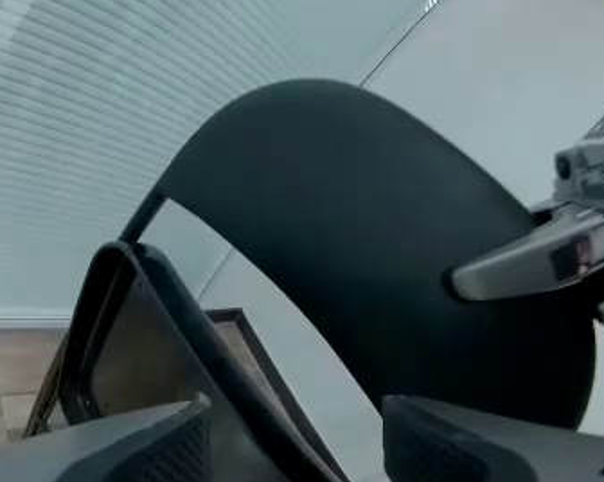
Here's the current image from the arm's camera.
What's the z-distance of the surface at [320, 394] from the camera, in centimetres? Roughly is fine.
105cm

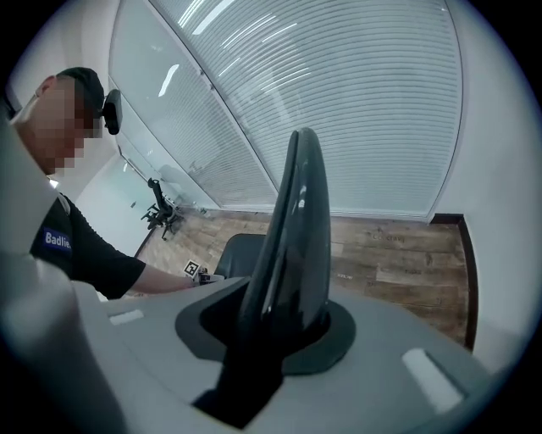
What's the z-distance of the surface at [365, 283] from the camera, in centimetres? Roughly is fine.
58cm

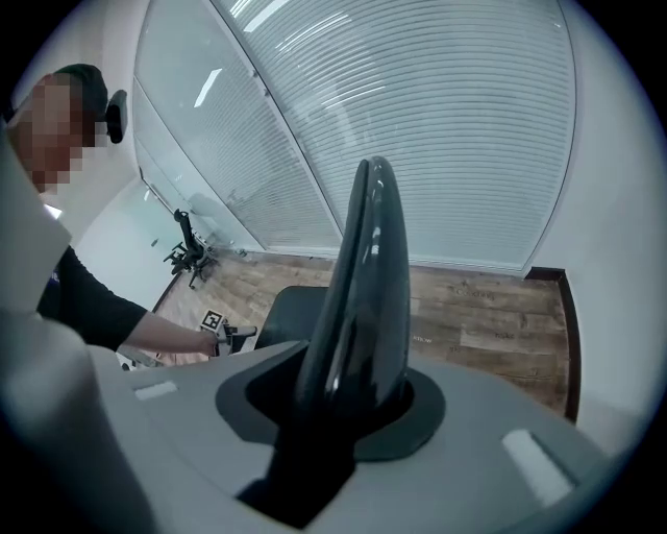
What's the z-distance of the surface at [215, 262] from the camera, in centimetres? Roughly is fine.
240cm

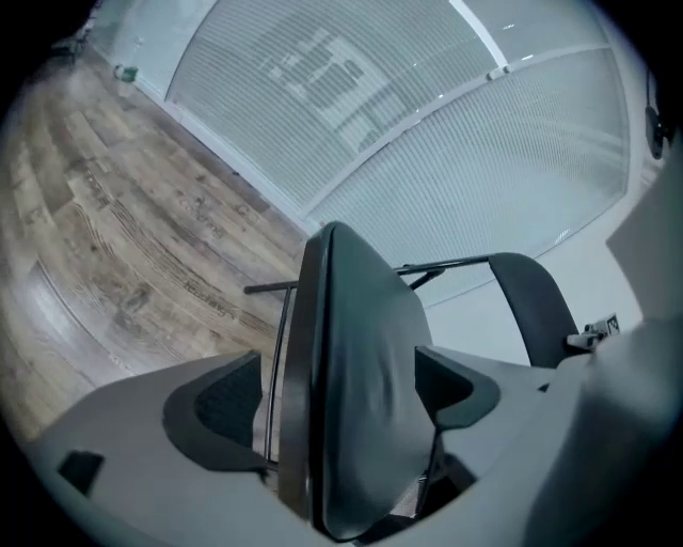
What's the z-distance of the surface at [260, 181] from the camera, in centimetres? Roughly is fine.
70cm

